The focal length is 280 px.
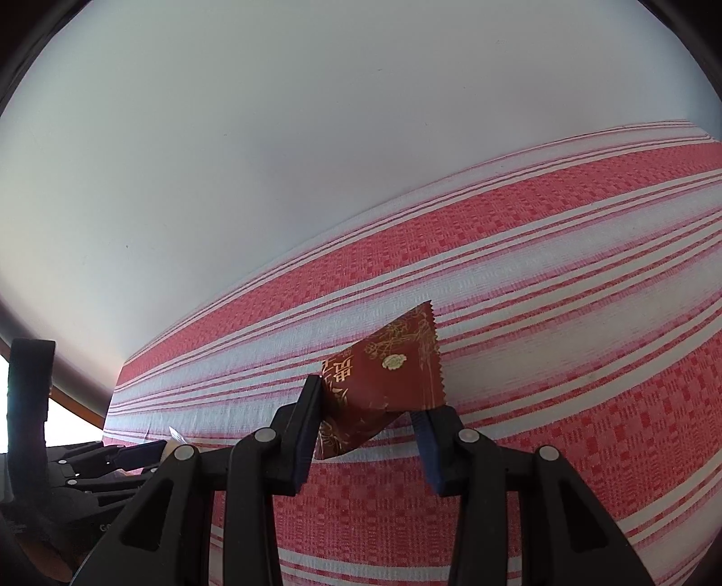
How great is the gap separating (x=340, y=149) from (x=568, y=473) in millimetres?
278

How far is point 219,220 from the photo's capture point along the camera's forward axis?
27.1 cm

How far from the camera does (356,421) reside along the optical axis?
108 mm

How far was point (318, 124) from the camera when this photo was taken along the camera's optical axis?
0.211 m

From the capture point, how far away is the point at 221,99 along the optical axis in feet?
0.576

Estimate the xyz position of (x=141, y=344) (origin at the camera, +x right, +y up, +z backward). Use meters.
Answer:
(-0.435, -0.070, -0.416)

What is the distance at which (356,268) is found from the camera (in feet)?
0.747

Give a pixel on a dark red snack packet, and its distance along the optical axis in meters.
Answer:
(383, 383), 0.104 meters

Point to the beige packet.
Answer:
(177, 436)

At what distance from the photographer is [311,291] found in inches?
9.42

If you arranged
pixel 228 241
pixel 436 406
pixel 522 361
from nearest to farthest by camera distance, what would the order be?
pixel 436 406, pixel 522 361, pixel 228 241

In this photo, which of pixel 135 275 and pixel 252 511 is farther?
pixel 135 275

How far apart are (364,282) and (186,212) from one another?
22.3 cm

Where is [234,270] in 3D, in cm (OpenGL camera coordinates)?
(-16.1, 4.8, -32.1)

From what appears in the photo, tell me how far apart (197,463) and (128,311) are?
459mm

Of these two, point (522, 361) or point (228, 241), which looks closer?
point (522, 361)

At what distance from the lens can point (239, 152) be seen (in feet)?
0.721

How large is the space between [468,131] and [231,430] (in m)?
0.339

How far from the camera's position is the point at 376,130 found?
0.721 ft
